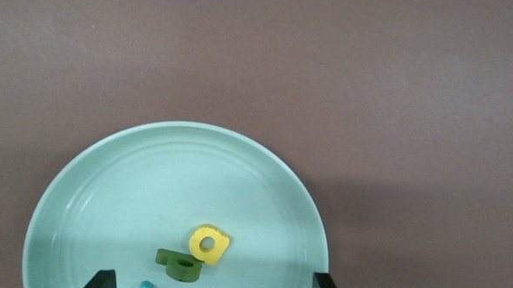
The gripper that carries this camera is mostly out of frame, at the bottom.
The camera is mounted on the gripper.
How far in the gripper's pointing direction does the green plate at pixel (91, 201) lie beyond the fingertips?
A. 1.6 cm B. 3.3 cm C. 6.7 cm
C. 6.7 cm
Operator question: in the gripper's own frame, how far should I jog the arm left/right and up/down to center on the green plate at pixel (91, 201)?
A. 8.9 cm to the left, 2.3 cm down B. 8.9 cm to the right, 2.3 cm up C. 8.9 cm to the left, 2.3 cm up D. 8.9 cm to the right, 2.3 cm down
C. 8.9 cm to the left, 2.3 cm up
